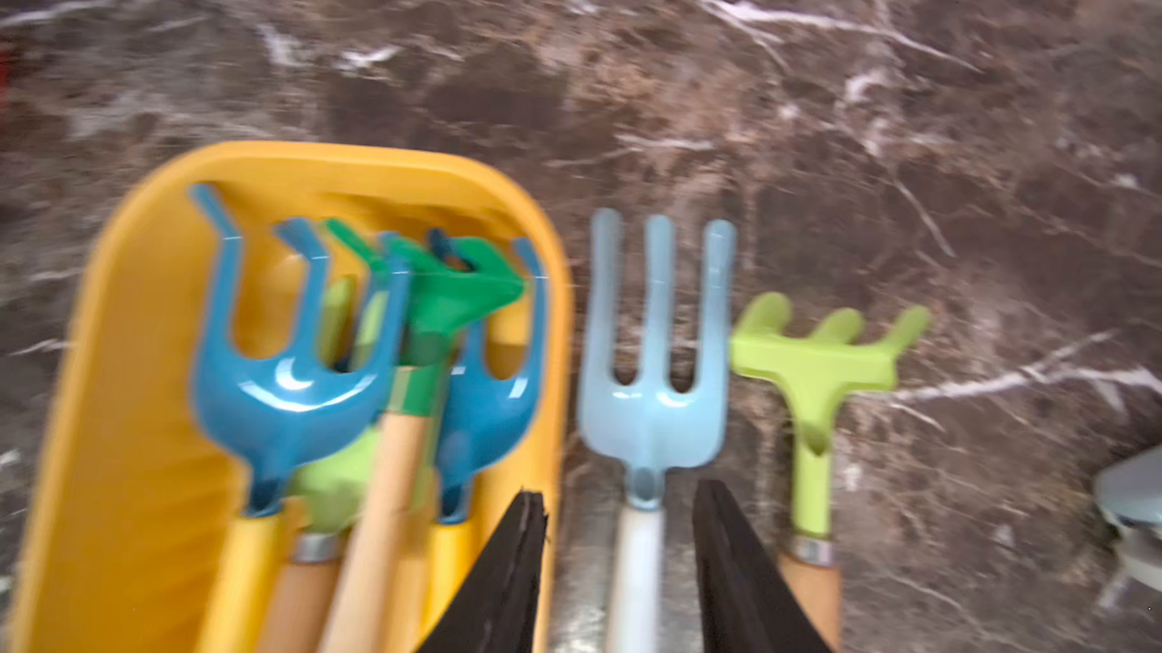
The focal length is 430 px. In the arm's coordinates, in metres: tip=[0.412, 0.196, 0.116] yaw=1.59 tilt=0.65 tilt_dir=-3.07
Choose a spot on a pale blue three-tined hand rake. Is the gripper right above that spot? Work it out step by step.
Pale blue three-tined hand rake: at (652, 411)
Where the gripper would land: (617, 439)
Offset right in the image ~ 0.015 m
Offset up in the image ~ 0.012 m
Image right, in the arm's axes = (cos(yaw), sin(yaw)) = (cos(1.59), sin(1.59)) = (-0.019, 1.000)
Image up, in the arm's axes = (-sin(yaw), cos(yaw)) = (-1.000, -0.019)
Move = offset right * image right + offset up * image up = 0.015 * (-0.019, 1.000) + 0.012 * (-1.000, -0.019) = (-0.012, 0.015) m
New position = tip + move = (0.412, 0.196) + (-0.012, 0.015) = (0.400, 0.211) m
Distance to move = sqrt((-0.012)**2 + 0.015**2) = 0.019 m
Lined up (within 0.02 m)? 0.019 < 0.02, so yes
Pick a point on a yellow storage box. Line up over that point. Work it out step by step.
Yellow storage box: at (132, 299)
Where the gripper would land: (617, 439)
Offset right in the image ~ -0.173 m
Offset up in the image ~ 0.051 m
Image right, in the arm's axes = (cos(yaw), sin(yaw)) = (cos(1.59), sin(1.59)) = (-0.019, 1.000)
Image up, in the arm's axes = (-sin(yaw), cos(yaw)) = (-1.000, -0.019)
Move = offset right * image right + offset up * image up = -0.173 * (-0.019, 1.000) + 0.051 * (-1.000, -0.019) = (-0.048, -0.174) m
New position = tip + move = (0.412, 0.196) + (-0.048, -0.174) = (0.364, 0.022) m
Distance to move = sqrt((-0.048)**2 + (-0.174)**2) = 0.180 m
Already lined up (within 0.02 m)? 0.180 >= 0.02, so no
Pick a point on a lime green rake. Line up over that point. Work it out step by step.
Lime green rake: at (819, 358)
Where the gripper would land: (617, 439)
Offset right in the image ~ 0.090 m
Offset up in the image ~ 0.033 m
Image right, in the arm's axes = (cos(yaw), sin(yaw)) = (cos(1.59), sin(1.59)) = (-0.019, 1.000)
Image up, in the arm's axes = (-sin(yaw), cos(yaw)) = (-1.000, -0.019)
Move = offset right * image right + offset up * image up = 0.090 * (-0.019, 1.000) + 0.033 * (-1.000, -0.019) = (-0.035, 0.089) m
New position = tip + move = (0.412, 0.196) + (-0.035, 0.089) = (0.377, 0.285) m
Distance to move = sqrt((-0.035)**2 + 0.089**2) = 0.096 m
Already lined up (within 0.02 m)? 0.096 >= 0.02, so no
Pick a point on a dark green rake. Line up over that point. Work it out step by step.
Dark green rake: at (458, 293)
Where the gripper would land: (617, 439)
Offset right in the image ~ -0.069 m
Offset up in the image ~ 0.058 m
Image right, in the arm's axes = (cos(yaw), sin(yaw)) = (cos(1.59), sin(1.59)) = (-0.019, 1.000)
Image up, in the arm's axes = (-sin(yaw), cos(yaw)) = (-1.000, -0.019)
Move = offset right * image right + offset up * image up = -0.069 * (-0.019, 1.000) + 0.058 * (-1.000, -0.019) = (-0.057, -0.070) m
New position = tip + move = (0.412, 0.196) + (-0.057, -0.070) = (0.355, 0.126) m
Distance to move = sqrt((-0.057)**2 + (-0.070)**2) = 0.090 m
Already lined up (within 0.02 m)? 0.090 >= 0.02, so no
